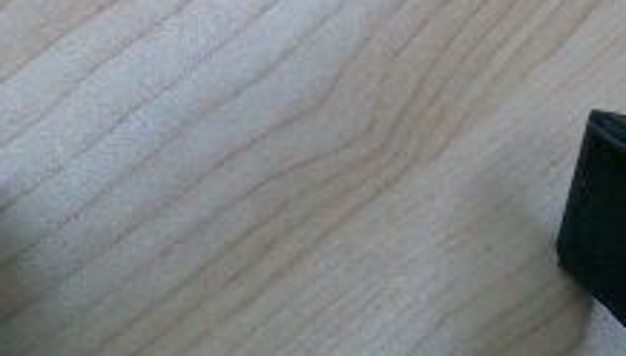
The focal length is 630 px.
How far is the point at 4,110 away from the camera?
0.096m

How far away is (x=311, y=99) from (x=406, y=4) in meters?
0.027

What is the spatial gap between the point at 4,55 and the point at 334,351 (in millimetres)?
72

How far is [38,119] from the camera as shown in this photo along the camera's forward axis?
0.317 feet

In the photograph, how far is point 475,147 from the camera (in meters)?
0.107

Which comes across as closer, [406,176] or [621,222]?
[621,222]

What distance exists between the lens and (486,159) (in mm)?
107

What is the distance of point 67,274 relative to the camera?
8.9 centimetres

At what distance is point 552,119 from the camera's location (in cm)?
11.1

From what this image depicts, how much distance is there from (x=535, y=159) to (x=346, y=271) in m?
0.037

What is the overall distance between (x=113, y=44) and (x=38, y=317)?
47mm

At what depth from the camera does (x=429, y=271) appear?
0.323ft

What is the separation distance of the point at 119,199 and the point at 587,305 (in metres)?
0.072

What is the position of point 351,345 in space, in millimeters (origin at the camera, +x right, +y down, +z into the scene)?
(5, 24, 93)

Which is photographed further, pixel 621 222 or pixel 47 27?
pixel 47 27

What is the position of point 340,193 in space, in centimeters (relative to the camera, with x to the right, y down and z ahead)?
(0.4, 0.2, 10.1)

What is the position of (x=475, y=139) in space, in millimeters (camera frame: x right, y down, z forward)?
(26, -7, 108)

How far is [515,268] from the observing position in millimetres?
101

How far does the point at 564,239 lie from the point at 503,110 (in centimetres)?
2.3

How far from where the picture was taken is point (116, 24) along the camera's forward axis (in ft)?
0.343
